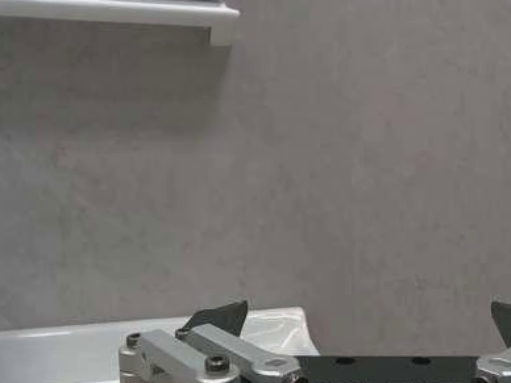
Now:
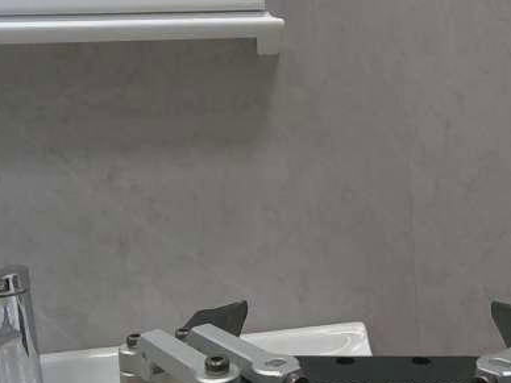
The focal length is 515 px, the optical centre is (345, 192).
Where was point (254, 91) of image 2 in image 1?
[205, 80]
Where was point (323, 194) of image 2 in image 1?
[268, 183]
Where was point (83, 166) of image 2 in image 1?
[26, 143]
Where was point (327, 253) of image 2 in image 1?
[269, 240]
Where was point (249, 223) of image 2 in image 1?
[194, 207]
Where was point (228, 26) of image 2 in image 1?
[184, 13]
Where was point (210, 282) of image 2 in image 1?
[152, 264]
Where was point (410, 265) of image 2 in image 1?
[348, 254]
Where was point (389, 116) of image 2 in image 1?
[334, 112]
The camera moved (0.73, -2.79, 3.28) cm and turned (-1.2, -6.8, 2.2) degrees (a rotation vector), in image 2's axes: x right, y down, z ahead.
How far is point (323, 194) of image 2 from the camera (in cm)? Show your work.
Same point in image 1: (268, 183)
Lens distortion: small
With the camera's turn undone = (268, 183) rotated by (1.2, 6.8, -2.2) degrees = (329, 174)
Parallax in y = 174 - 194 = -20 px
Pixels from centre = 174 - 192 = -18 px
Depth = (focal length * move down - pixels from centre * move ahead) / parallax = (515 * (-2.79) - (-18) * 3.28) / (-20) = (-1436.85 - (-59.04)) / (-20) = -1377.81 / (-20) = 68.9 cm
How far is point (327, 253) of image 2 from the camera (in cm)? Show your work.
Same point in image 1: (269, 240)
Lens distortion: small
With the camera's turn undone = (269, 240) rotated by (1.2, 6.8, -2.2) degrees = (332, 230)
Parallax in y = 230 - 253 = -23 px
Pixels from centre = 230 - 192 = 38 px
Depth = (focal length * move down - pixels from centre * move ahead) / parallax = (515 * (-2.79) - 38 * 3.28) / (-23) = (-1436.85 - 124.64) / (-23) = -1561.49 / (-23) = 67.9 cm
